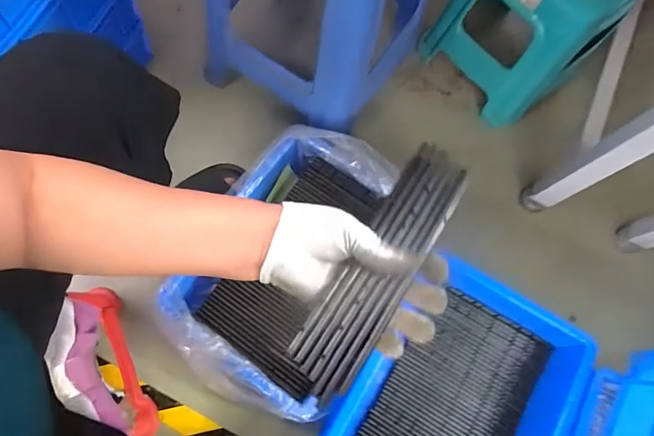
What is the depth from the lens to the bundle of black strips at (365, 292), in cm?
34.9
